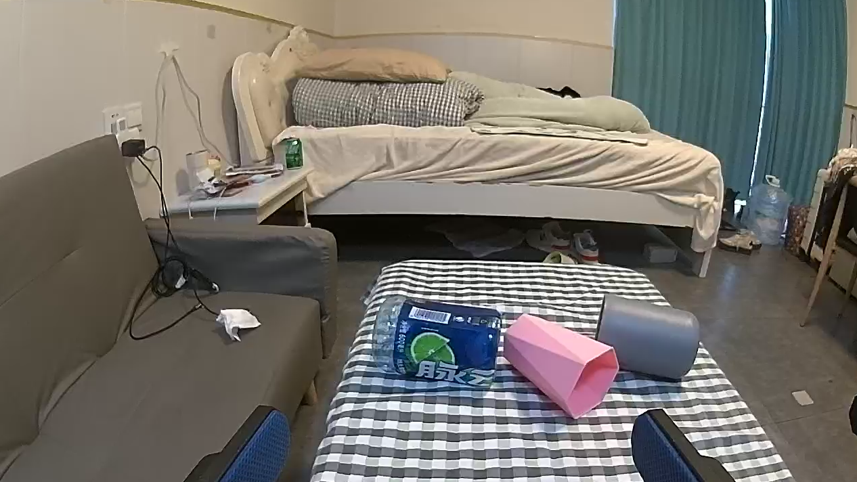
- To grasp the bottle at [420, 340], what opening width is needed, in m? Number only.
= 0.070
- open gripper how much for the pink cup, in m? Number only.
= 0.058
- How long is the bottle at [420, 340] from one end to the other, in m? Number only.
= 0.109
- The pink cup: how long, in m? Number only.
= 0.107
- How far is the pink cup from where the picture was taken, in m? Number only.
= 0.326
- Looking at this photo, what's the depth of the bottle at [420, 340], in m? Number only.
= 0.353
